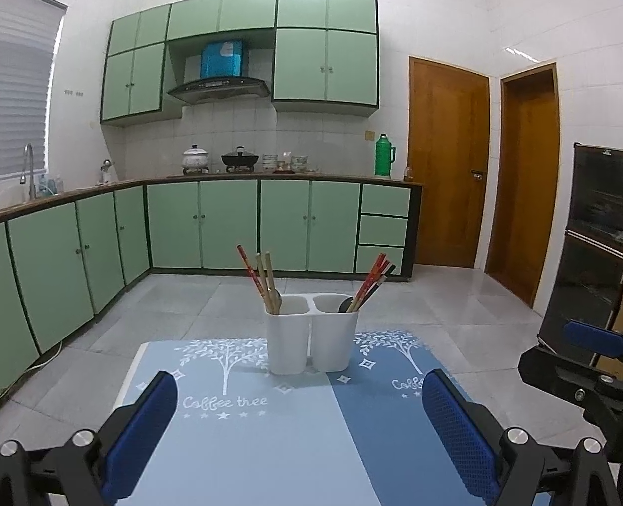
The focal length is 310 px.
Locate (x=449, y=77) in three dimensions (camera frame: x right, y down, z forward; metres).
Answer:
(1.334, -1.732, 2.388)

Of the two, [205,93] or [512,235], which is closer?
[205,93]

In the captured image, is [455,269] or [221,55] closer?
[221,55]

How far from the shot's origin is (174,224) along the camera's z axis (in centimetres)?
223.4

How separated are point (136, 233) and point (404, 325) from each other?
6.586 ft

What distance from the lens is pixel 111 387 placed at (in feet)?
3.309

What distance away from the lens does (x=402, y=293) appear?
216.6 centimetres

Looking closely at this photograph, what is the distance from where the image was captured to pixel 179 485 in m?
0.258

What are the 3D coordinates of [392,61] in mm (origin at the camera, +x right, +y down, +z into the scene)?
(758, -1789, 2363)

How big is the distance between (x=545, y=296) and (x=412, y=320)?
1.207 m

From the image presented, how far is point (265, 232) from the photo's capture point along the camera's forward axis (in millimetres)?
2265

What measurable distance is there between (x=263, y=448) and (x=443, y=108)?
3.009m

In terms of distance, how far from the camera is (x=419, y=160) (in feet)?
8.646

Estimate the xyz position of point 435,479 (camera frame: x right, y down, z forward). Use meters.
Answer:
(0.161, 0.278, 0.282)

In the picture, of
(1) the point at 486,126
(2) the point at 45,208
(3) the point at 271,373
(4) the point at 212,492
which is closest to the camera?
(4) the point at 212,492

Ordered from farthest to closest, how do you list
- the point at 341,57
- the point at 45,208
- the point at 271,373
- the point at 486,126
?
1. the point at 486,126
2. the point at 341,57
3. the point at 45,208
4. the point at 271,373

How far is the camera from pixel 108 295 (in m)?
1.652

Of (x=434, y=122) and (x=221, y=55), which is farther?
(x=434, y=122)

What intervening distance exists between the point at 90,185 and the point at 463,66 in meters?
3.588

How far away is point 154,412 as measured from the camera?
85mm

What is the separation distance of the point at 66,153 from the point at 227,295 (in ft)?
5.657

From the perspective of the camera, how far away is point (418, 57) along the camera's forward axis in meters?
2.340

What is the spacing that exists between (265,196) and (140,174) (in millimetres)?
1449
